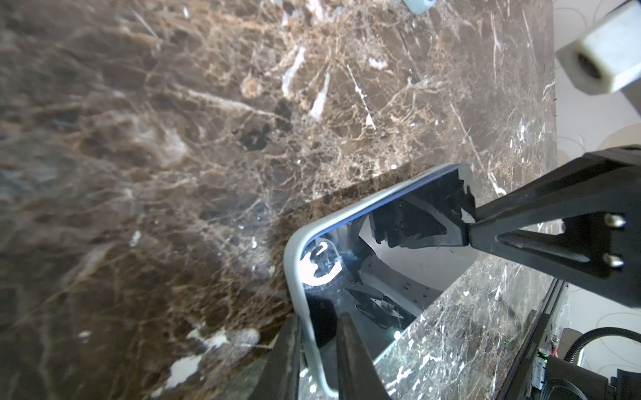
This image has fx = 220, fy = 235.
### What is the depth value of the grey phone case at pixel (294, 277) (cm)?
Approximately 8.9 centimeters.

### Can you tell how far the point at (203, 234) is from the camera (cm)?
Approximately 7.8 centimeters.

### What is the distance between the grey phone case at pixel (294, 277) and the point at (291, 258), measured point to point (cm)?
Approximately 0.7 centimeters.

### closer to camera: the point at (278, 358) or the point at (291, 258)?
The point at (278, 358).

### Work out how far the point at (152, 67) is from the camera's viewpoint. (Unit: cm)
Approximately 6.9 centimeters.

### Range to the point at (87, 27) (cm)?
Approximately 6.1 centimeters.

